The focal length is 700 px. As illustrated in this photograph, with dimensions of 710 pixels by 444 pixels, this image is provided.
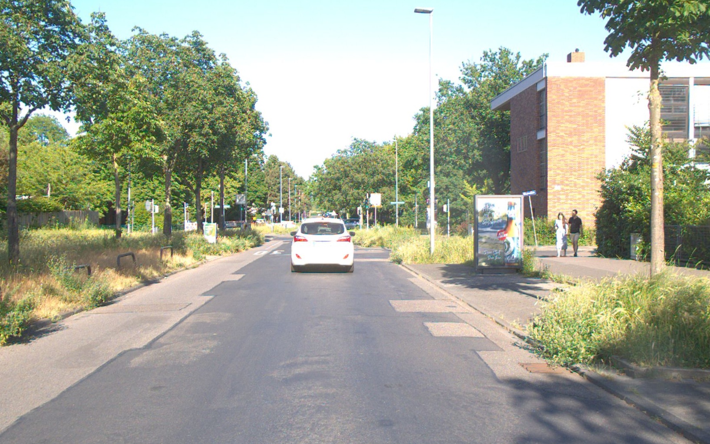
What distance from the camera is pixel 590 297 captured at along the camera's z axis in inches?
351

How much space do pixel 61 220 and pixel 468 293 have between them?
3615 cm

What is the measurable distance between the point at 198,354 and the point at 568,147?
123ft

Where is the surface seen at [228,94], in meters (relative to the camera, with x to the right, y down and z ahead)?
(-6.45, -6.22, 35.67)

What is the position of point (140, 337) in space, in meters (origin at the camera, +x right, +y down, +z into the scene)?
(-2.87, 1.47, 9.39)

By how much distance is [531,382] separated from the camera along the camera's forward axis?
6896 millimetres

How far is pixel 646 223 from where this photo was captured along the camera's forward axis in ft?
68.9

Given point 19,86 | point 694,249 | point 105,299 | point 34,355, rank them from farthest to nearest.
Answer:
point 694,249 → point 19,86 → point 105,299 → point 34,355

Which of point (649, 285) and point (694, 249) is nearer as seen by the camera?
point (649, 285)

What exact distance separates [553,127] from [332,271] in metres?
26.4

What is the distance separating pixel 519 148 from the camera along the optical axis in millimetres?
48118

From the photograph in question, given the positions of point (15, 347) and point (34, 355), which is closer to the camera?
point (34, 355)

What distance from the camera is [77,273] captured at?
14577 mm

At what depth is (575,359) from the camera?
7.72 metres

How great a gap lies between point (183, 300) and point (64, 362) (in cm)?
551

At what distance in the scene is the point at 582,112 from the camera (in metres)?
42.1

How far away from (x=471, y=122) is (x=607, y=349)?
51440 mm

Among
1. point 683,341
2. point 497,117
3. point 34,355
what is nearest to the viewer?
point 683,341

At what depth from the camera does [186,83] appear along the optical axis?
103 feet

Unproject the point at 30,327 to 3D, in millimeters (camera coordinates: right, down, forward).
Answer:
(-4418, 1362, 9540)

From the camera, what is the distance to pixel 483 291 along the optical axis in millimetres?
14682

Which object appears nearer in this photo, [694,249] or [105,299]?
[105,299]

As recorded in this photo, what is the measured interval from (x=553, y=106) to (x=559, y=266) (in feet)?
82.0
